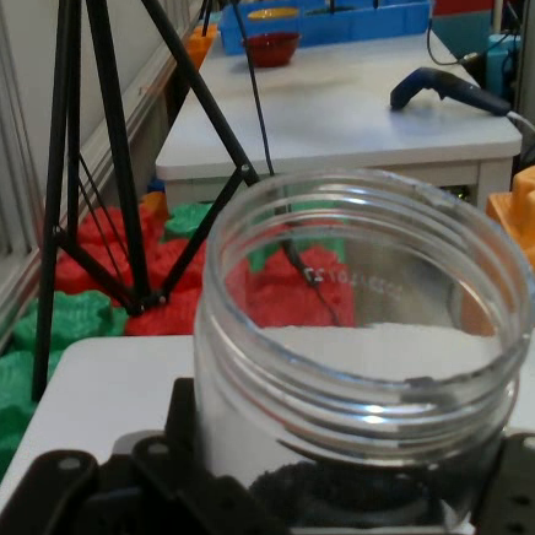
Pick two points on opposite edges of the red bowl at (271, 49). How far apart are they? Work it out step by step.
Real span ≈ 11.9 cm
Edges: (249, 49), (295, 49)
Apparent span = 295 − 249 = 46 px
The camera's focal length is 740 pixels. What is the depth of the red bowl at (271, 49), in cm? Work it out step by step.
Distance from the camera = focal length × real span / apparent span = 740 × 11.9 / 46 = 191.4 cm
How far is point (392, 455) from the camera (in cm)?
12.8
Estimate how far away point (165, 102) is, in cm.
246.5
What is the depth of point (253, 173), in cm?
90.6
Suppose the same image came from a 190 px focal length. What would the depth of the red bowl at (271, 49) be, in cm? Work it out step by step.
Distance from the camera = focal length × real span / apparent span = 190 × 11.9 / 46 = 49.2 cm
